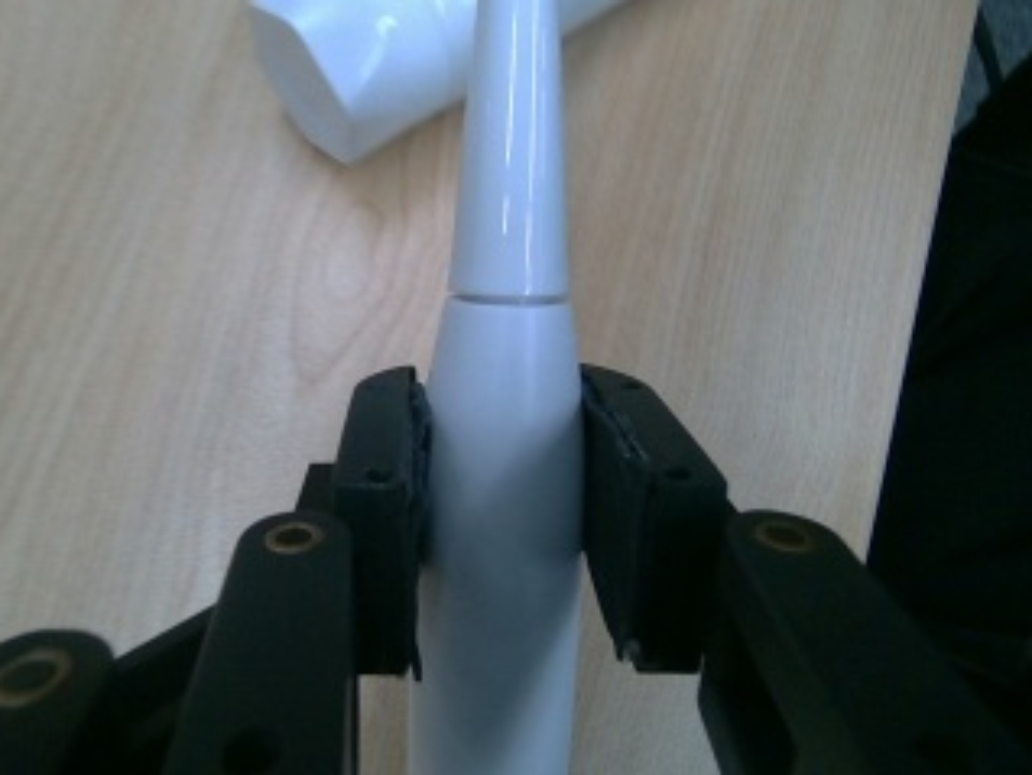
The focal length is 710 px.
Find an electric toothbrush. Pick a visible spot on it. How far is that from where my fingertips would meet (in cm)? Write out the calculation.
Where the fingertips would meet: at (482, 432), depth ≈ 11.4 cm
Electric toothbrush: at (491, 718), depth ≈ 9.6 cm
Forward = object depth − fingertip depth = 9.6 − 11.4 = -1.8 cm
Right of the fingertips ≈ 0.0 cm
Down from the fingertips ≈ 3.8 cm
Distance = √(forward² + right² + down²) = √((-1.8)² + 0.0² + 3.8²) = 4.2 cm
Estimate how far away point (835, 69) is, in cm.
17.5
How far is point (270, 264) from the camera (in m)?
0.162
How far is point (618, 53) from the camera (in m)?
0.173
